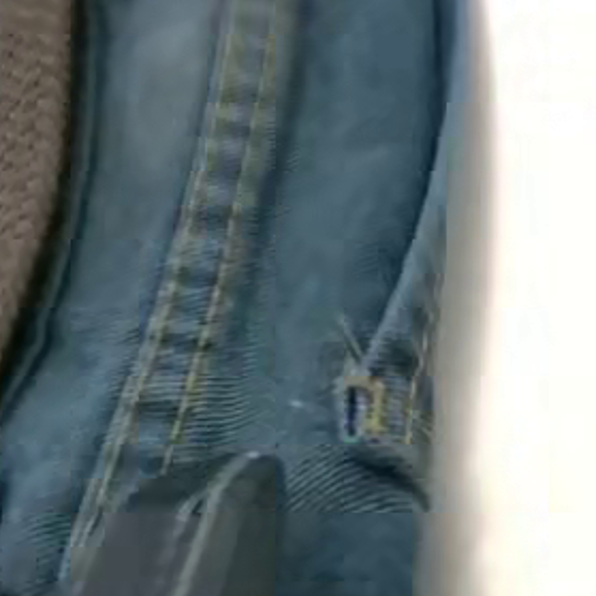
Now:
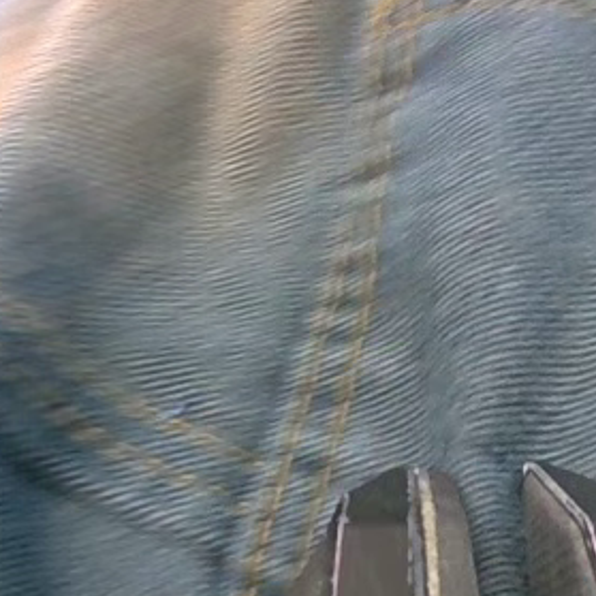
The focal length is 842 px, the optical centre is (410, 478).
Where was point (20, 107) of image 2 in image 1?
out of view
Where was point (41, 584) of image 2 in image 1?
out of view
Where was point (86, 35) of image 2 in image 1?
out of view
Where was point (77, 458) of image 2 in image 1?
out of view
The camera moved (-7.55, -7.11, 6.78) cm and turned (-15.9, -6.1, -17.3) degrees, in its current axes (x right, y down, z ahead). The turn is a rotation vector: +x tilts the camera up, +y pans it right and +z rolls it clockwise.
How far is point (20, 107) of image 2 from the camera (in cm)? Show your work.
In image 1: out of view, so can't triangulate
Depth ≈ 12.0 cm
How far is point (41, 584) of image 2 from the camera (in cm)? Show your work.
In image 1: out of view, so can't triangulate
Depth ≈ 10.3 cm
